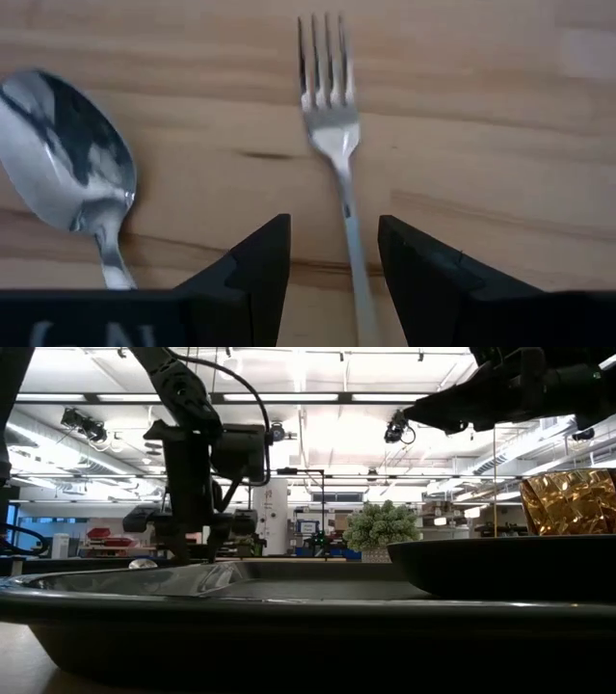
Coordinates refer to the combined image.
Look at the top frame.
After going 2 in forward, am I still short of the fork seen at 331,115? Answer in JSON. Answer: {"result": false}
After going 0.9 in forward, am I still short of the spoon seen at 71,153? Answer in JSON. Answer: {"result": false}
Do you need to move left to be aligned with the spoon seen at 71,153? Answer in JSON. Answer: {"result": true}
